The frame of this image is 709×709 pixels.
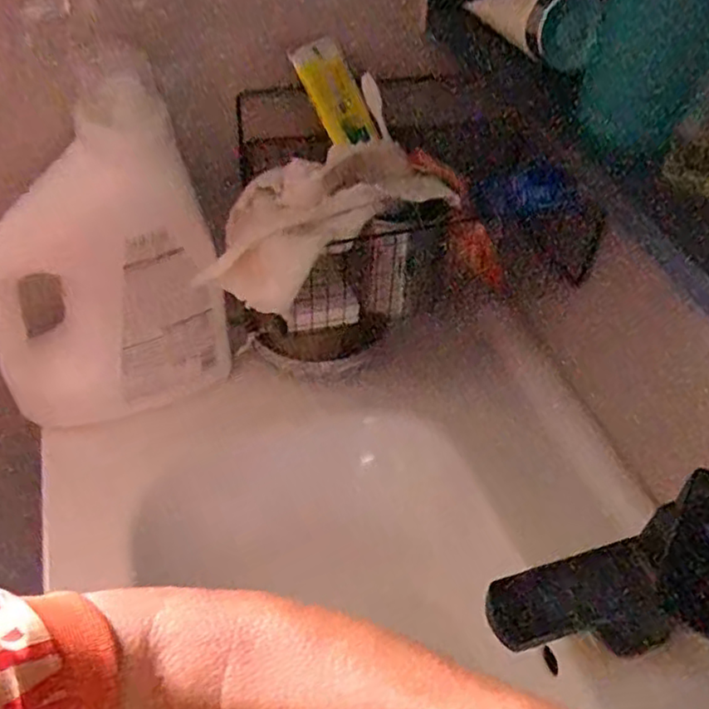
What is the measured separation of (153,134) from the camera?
1.649 feet

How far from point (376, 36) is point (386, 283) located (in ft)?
0.780

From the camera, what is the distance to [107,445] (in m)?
0.620

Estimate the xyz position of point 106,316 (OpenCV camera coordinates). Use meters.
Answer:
(-0.201, -0.030, 0.555)

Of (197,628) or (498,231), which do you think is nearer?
(197,628)

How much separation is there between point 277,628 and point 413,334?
41.5 centimetres

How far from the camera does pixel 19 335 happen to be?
1.803ft

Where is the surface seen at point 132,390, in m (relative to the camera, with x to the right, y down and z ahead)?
(-0.198, 0.033, 0.604)

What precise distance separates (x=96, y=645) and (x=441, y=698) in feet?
0.356

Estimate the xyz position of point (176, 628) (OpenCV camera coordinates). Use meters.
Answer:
(-0.059, 0.091, 0.219)

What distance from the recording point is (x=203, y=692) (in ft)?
0.669

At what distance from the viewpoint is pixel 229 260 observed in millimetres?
488

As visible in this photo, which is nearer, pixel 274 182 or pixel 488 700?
pixel 488 700

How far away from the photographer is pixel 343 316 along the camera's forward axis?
53.8cm

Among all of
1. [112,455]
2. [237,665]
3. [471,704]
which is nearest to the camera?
[471,704]

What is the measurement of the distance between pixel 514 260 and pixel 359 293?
140 millimetres

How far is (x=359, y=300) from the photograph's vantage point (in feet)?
1.743

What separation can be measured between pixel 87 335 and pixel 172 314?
7.1 centimetres

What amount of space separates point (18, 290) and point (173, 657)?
38.6 cm

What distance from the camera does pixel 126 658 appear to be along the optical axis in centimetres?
21.0

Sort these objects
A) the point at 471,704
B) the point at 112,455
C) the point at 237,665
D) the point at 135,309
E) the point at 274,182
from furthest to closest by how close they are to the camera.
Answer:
1. the point at 112,455
2. the point at 135,309
3. the point at 274,182
4. the point at 237,665
5. the point at 471,704

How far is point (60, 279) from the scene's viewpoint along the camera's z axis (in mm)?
509

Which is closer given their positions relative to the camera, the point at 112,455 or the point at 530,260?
the point at 530,260
